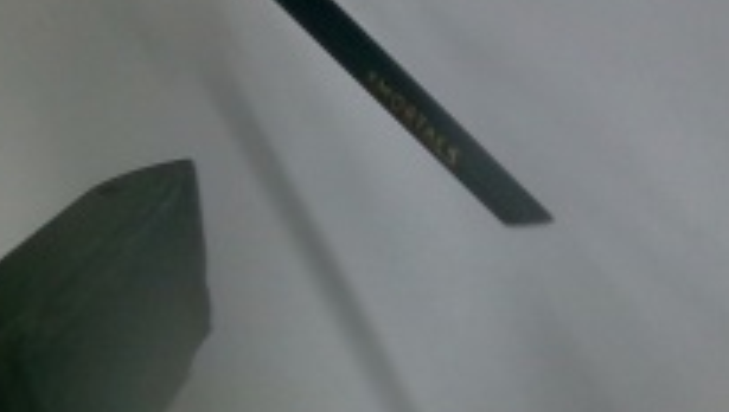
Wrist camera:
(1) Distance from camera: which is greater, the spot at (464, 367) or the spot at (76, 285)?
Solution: the spot at (464, 367)
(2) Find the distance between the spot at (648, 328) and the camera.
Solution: 17.5 cm
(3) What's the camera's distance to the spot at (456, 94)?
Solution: 20.9 cm
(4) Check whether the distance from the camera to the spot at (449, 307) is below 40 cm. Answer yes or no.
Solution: yes
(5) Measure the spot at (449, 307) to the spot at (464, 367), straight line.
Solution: 1.5 cm
